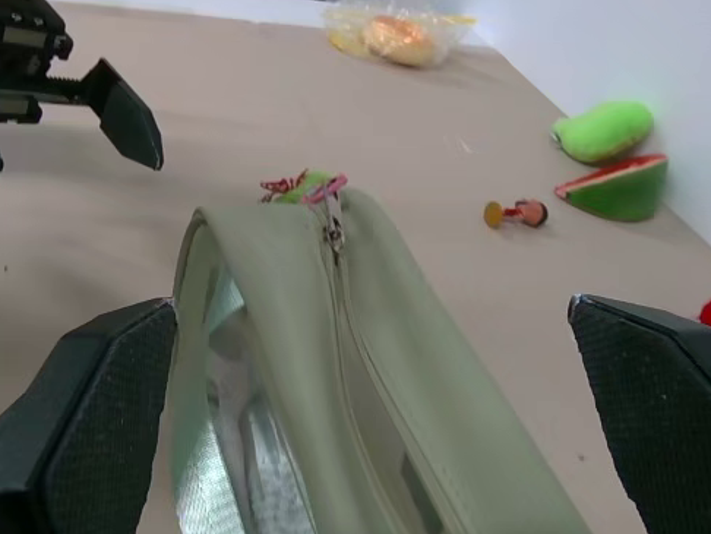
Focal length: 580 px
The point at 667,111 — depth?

0.648 metres

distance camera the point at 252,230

0.194 metres

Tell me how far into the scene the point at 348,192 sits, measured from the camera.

0.209 metres

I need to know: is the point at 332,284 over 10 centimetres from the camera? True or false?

True

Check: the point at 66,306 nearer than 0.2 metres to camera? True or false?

False

